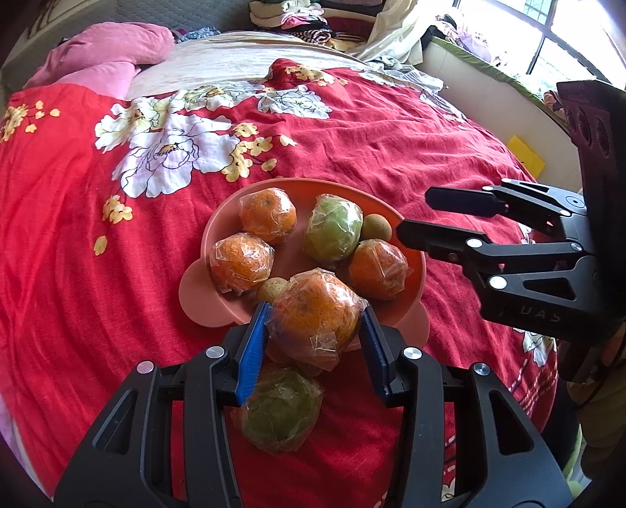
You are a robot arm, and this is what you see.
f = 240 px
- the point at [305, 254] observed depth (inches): 6.8
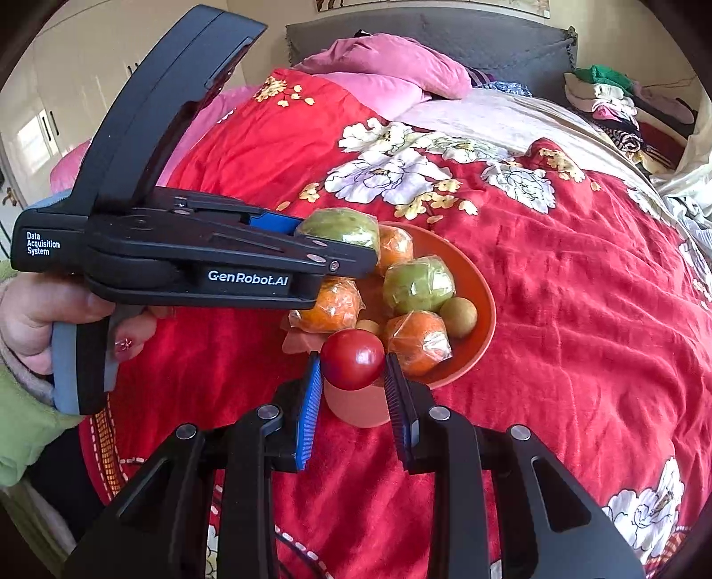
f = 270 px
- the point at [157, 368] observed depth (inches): 7.1
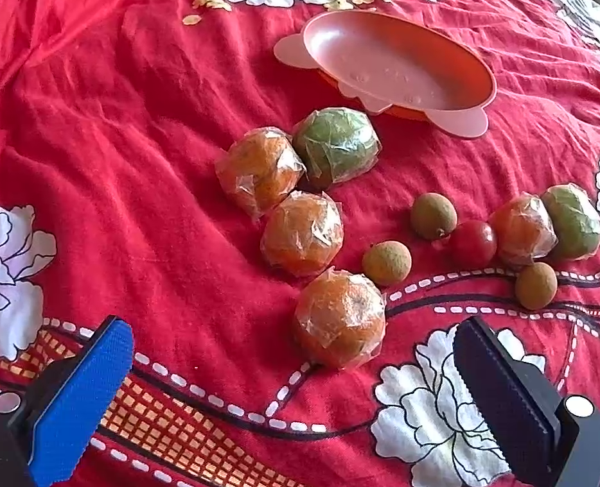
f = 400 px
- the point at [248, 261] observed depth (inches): 7.4
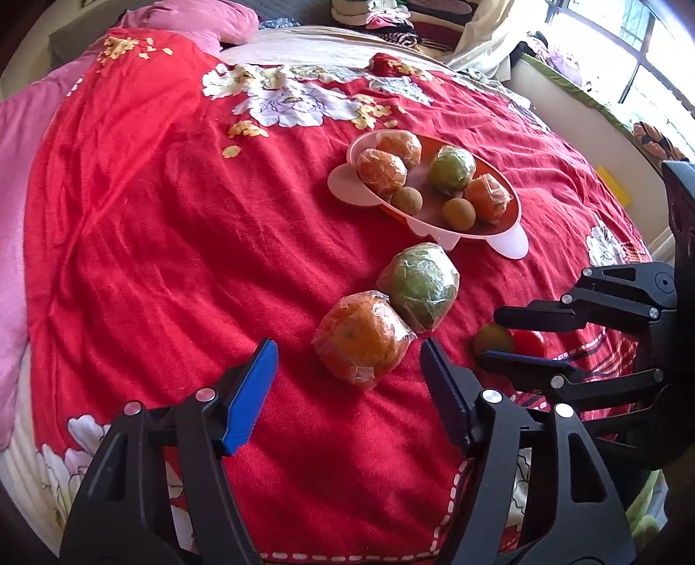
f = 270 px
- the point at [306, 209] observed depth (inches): 6.7
